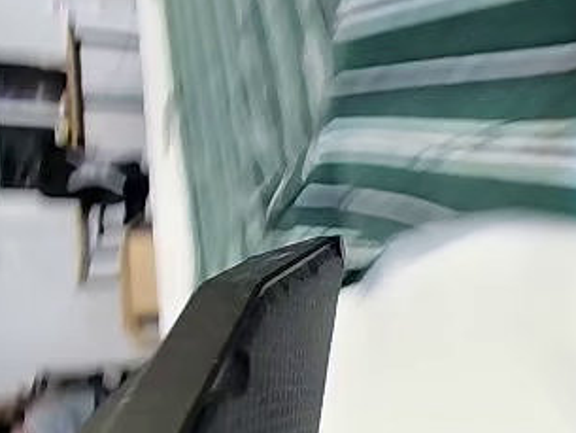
Is the distance from the camera to point x=314, y=360 greater than the distance to point x=208, y=50? Write 1 for yes and 0 for no. Answer: 0
Depth comparison between point x=558, y=42 and point x=229, y=362: which is farther? Answer: Point x=558, y=42.
How far is point x=210, y=29 from where the picture was taken? Round it. Answer: 0.40 m.
Camera distance of point x=252, y=110? Round it. Answer: 0.33 m.
Checking: how far is point x=257, y=2 from my camera right now? Round it. Answer: 0.31 m.
